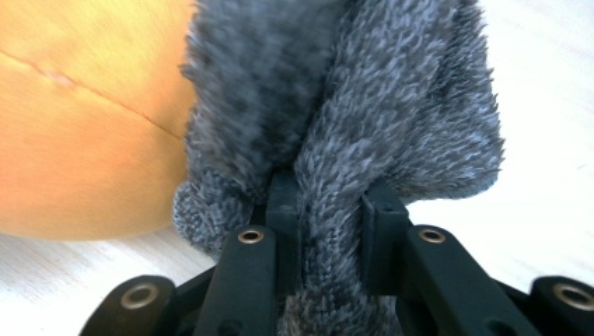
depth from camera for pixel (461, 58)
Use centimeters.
Approx. 9.0 centimeters.

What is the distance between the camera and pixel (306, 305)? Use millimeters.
Approx. 81 millimeters.

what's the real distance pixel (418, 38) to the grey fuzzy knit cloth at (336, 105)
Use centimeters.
Approx. 2.5 centimeters.

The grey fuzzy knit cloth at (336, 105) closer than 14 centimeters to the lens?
Yes.

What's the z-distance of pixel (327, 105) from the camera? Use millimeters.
Approx. 80 millimeters.

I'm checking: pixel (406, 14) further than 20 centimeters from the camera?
No.

